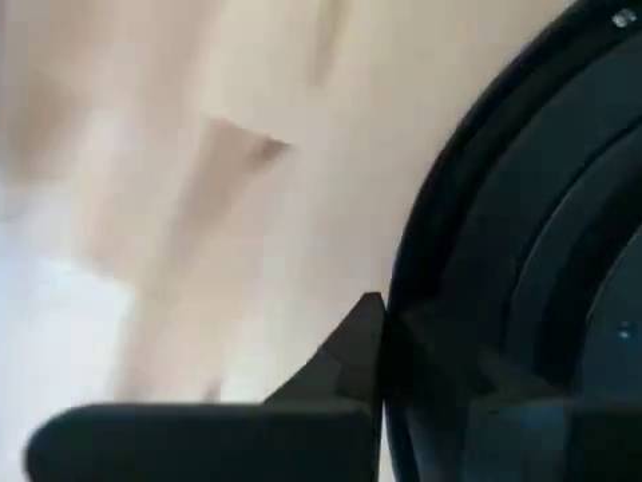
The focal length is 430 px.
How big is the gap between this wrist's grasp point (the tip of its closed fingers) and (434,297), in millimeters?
15

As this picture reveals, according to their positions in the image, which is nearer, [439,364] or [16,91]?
[439,364]

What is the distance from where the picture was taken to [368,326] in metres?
0.083

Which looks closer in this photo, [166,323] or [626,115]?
[626,115]

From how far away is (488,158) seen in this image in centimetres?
11.0

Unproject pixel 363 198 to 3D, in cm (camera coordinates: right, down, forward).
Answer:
(1.5, -1.4, 14.9)

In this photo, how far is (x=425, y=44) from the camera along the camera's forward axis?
14.0 cm

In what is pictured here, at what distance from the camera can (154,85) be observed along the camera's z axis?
0.552 ft

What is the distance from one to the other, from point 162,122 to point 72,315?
0.088 metres

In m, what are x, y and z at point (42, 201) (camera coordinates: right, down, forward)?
(-0.115, -0.016, 0.185)

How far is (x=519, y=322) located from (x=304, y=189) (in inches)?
3.25

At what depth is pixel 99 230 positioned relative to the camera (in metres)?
0.179

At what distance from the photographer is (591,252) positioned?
11.0 cm

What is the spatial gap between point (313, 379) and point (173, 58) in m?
0.145

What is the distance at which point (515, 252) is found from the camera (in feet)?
0.368

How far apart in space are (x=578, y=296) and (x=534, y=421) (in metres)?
0.088

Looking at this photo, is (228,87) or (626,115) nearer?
(626,115)

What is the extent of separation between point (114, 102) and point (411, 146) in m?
0.117

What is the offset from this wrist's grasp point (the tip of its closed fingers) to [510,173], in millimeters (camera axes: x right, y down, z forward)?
(32, -37, 2)

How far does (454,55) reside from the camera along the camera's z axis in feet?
0.451

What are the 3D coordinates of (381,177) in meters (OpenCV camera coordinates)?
(0.021, -0.022, 0.147)

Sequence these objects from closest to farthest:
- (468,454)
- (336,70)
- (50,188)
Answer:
(468,454) < (336,70) < (50,188)

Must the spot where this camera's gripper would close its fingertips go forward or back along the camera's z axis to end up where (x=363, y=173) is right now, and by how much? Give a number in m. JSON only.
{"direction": "forward", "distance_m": 0.040}

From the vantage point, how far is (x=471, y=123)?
0.109 meters

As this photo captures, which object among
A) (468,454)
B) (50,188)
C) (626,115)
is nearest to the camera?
(468,454)

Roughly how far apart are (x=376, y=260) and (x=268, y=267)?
4.0 cm

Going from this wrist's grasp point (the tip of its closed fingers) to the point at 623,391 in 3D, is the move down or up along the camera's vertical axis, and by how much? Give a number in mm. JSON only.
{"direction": "down", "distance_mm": 22}
